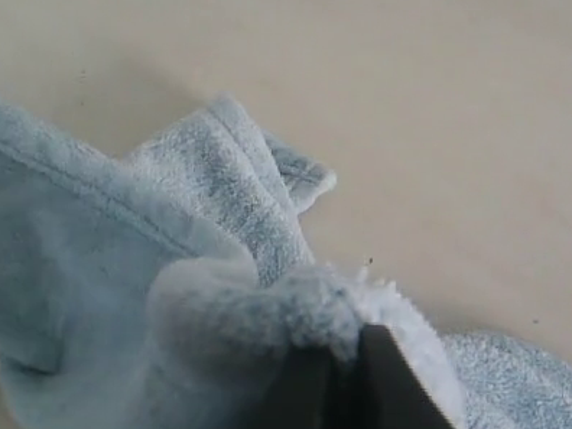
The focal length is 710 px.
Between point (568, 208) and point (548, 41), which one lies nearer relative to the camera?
point (568, 208)

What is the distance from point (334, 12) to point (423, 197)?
0.184m

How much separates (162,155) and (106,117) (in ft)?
0.282

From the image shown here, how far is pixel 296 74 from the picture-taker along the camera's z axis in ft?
1.754

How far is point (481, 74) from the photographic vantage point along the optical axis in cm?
52.9

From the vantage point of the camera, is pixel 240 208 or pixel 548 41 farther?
pixel 548 41

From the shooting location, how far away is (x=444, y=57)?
53.9 cm

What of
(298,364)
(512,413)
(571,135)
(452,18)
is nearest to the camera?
(298,364)

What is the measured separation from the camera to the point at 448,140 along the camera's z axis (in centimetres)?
49.8

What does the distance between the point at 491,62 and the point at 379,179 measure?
0.467 feet

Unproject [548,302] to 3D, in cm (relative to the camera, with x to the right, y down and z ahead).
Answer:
(16.2, 5.5, 43.3)

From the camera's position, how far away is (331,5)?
0.571 meters

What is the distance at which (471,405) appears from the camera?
38.0 cm

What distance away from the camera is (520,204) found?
1.538 feet

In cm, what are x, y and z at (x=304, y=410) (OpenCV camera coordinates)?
(0.2, 2.4, 8.8)

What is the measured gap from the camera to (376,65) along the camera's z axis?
536mm

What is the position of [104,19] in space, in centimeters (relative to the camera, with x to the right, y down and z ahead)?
(-14.1, -15.3, 56.9)

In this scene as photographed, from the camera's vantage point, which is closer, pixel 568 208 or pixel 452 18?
pixel 568 208

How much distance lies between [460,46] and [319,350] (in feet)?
1.578

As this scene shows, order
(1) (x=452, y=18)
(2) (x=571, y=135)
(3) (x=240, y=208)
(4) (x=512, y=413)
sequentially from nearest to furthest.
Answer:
(4) (x=512, y=413) < (3) (x=240, y=208) < (2) (x=571, y=135) < (1) (x=452, y=18)

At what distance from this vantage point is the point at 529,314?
16.91 inches

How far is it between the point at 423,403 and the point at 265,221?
1.144ft

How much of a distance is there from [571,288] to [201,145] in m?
0.250
